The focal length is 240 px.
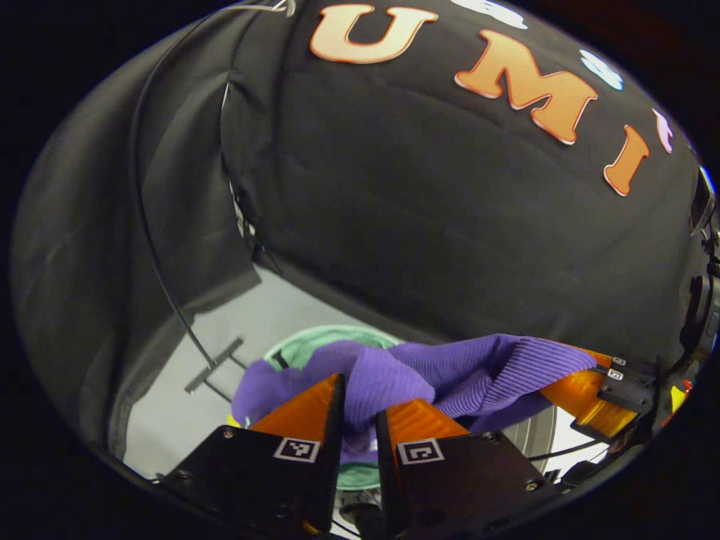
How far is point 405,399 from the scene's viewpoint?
0.362 feet

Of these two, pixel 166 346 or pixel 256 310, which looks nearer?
pixel 166 346

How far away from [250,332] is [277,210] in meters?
0.532

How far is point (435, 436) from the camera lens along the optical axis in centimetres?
7.6

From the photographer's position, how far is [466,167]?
52.9cm

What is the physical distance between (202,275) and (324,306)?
0.520 meters

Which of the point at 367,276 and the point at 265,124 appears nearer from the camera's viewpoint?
the point at 265,124

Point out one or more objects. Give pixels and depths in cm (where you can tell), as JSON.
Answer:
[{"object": "pale floor", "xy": [277, 308], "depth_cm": 92.9}, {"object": "purple ribbed garment", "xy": [457, 371]}, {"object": "green laundry hamper", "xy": [311, 336]}]

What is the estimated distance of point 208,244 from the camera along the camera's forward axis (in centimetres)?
73.5

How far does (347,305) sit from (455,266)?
0.481 meters

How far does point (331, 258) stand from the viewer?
88.6 centimetres

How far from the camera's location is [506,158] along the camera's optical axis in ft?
1.542

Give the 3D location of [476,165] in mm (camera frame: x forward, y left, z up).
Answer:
(514, -300, 310)

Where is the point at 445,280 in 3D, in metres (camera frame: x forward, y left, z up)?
(0.780, -0.292, -0.039)

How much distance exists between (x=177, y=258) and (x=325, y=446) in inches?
33.08

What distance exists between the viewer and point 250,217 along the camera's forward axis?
2.904 ft

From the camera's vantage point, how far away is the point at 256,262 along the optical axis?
3.401 feet

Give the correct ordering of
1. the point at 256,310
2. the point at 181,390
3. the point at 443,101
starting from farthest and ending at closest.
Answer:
the point at 256,310
the point at 181,390
the point at 443,101
